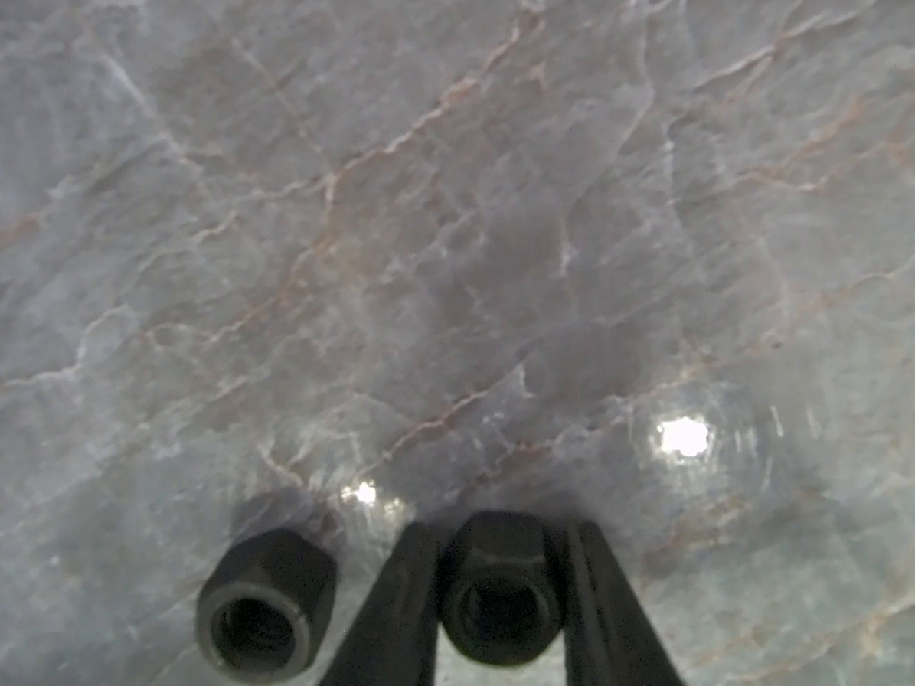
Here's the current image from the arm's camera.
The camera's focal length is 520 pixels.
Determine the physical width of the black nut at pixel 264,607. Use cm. About 2.2 cm
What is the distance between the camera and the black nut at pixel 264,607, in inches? About 3.6 in
